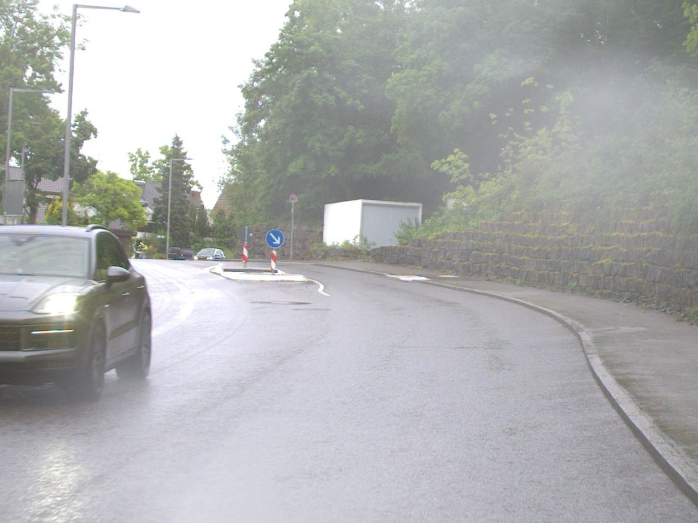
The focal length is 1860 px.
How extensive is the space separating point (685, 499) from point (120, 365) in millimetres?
7887

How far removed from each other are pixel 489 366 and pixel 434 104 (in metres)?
52.1

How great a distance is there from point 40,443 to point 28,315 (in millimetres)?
3174

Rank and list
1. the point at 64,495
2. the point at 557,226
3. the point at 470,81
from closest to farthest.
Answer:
1. the point at 64,495
2. the point at 557,226
3. the point at 470,81

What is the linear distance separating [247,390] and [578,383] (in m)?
4.10

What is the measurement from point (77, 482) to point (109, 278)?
7659 millimetres

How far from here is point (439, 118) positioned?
78.2m

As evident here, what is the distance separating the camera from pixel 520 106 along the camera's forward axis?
257ft

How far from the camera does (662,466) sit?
13486mm

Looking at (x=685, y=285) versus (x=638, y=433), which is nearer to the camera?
(x=638, y=433)

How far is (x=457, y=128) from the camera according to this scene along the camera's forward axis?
7569cm

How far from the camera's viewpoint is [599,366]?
82.2 feet

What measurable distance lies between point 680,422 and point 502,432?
4.96 feet

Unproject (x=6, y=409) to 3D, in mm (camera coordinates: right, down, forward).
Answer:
(-3161, 1354, 17234)

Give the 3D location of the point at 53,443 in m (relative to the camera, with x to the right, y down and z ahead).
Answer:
(-2.27, 1.39, 14.37)

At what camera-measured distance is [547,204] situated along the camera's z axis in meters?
59.1

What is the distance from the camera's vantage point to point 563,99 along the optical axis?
256ft

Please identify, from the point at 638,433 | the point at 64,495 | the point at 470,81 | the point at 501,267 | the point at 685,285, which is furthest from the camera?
the point at 470,81

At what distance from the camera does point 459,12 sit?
7938cm

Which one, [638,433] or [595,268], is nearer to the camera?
[638,433]

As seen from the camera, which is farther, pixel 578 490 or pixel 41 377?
pixel 41 377

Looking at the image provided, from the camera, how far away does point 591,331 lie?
3295 cm

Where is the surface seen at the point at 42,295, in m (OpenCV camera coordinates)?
(-2.90, 0.33, 17.70)
